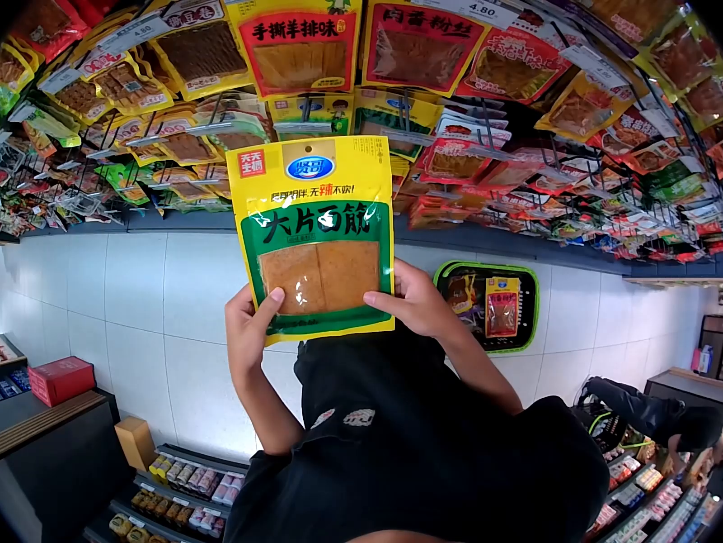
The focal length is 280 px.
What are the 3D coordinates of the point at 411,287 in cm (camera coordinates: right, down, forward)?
(6.1, 1.9, 33.9)

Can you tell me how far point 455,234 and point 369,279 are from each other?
111.1 cm

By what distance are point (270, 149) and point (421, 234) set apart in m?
1.178

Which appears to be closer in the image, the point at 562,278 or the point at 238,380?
the point at 238,380

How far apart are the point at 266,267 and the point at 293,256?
0.036m

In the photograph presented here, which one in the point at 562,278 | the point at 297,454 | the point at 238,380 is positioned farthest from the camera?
the point at 562,278

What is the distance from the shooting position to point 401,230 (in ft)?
4.501

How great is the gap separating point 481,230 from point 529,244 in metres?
0.339

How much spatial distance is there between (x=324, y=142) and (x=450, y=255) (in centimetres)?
132.5

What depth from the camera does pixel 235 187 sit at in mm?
281

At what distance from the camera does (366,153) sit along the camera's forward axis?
30.5cm

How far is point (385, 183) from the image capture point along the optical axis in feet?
1.049

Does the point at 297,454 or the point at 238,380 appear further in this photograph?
the point at 238,380

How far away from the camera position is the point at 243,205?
29.4 centimetres

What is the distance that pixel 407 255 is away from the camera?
156.7cm

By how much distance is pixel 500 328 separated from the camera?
1112 millimetres

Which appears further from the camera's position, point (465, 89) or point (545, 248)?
point (545, 248)

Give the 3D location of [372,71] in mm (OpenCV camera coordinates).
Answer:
(20, -353, 402)

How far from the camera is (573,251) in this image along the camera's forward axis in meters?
1.390

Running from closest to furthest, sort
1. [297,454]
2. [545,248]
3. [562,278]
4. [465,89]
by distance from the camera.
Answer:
[297,454], [465,89], [545,248], [562,278]

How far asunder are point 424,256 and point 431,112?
108.2cm

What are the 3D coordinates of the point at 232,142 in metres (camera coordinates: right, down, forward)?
(-0.309, -0.312, 0.569)

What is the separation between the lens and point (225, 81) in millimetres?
397
